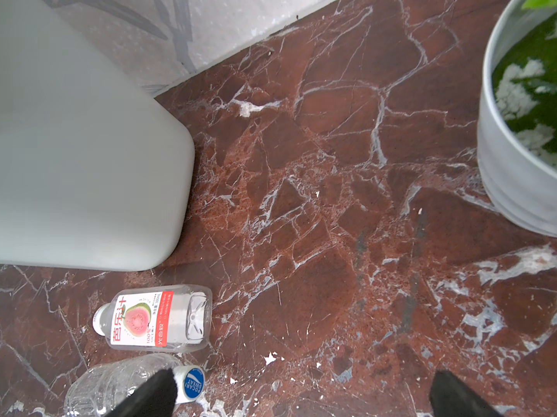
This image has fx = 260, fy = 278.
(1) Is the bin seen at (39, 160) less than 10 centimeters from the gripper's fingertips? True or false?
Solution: false
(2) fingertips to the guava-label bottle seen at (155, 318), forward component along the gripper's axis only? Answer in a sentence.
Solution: In the pointing direction, the distance still to close between the jaws and the guava-label bottle seen at (155, 318) is 14.6 centimeters.
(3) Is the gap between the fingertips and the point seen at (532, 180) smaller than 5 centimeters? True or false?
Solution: false
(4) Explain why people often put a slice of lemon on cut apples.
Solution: Lemon juice slows the browning of the cut fruit.
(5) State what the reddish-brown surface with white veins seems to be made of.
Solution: Marble or similar stone
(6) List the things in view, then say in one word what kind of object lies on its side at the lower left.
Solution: Bottle
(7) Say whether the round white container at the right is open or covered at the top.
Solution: Open at the top
